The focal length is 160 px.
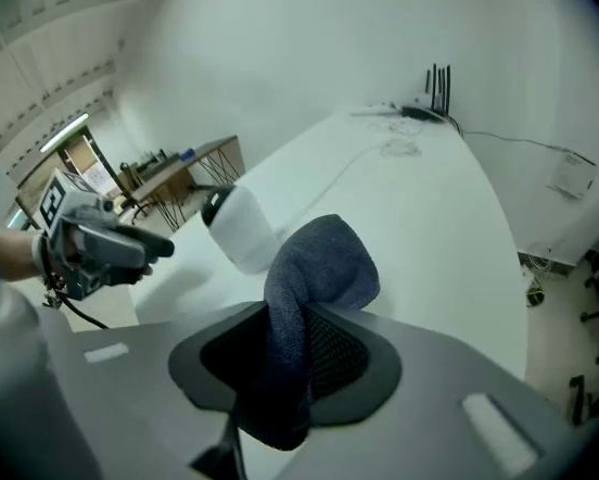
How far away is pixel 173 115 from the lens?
125.3cm

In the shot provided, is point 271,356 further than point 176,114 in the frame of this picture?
No

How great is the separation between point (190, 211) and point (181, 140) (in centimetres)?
94.8

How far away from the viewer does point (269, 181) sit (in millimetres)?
381

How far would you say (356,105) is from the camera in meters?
0.71

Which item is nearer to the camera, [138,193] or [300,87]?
[300,87]

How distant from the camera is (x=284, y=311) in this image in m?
0.10

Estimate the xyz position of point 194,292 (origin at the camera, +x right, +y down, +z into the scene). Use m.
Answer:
(-0.148, 0.079, 0.207)

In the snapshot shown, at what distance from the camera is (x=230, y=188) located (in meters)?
0.16

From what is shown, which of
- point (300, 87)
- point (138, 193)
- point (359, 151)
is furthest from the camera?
point (138, 193)

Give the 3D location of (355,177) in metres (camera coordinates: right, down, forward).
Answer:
(0.114, -0.124, 0.307)

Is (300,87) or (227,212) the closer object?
(227,212)

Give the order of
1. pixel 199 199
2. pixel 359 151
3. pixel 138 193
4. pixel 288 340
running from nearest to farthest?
pixel 288 340
pixel 359 151
pixel 138 193
pixel 199 199

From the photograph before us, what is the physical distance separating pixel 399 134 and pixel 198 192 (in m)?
2.70

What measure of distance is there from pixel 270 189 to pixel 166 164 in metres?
2.46

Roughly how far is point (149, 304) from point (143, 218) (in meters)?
3.43

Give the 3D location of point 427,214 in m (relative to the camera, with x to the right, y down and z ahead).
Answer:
(0.187, -0.033, 0.206)

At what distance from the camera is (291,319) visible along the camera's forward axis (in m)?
0.10

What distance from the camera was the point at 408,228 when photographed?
201mm

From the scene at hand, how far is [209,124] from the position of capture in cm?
120.1

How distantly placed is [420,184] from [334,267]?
0.860 feet

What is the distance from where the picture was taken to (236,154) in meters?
1.36

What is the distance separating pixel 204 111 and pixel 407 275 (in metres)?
1.82
